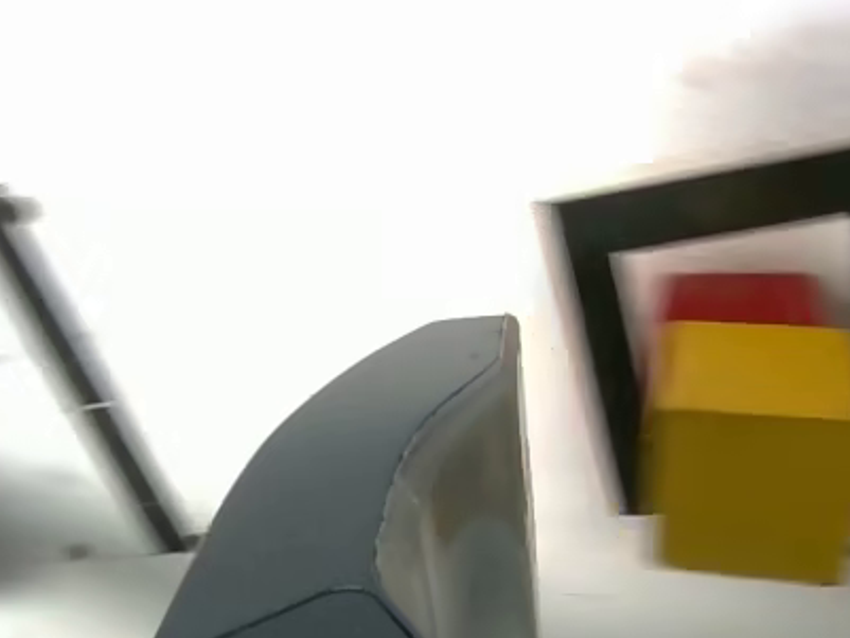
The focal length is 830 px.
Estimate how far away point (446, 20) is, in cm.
20.6
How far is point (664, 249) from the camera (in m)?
0.223
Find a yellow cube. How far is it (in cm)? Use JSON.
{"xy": [764, 450], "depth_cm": 15.7}
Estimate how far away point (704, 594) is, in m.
0.281
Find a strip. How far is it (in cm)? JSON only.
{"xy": [66, 367], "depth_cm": 29.2}
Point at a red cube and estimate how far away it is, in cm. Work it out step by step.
Position in the image: (740, 297)
Opposite edges: (662, 296), (823, 299)
Apparent span = sqrt((823 - 662)^2 + (299 - 296)^2) = 161 px
Real span: about 4.1 cm
Distance from the camera = focal length * real span / apparent span = 830 * 4.1 / 161 = 21.1 cm
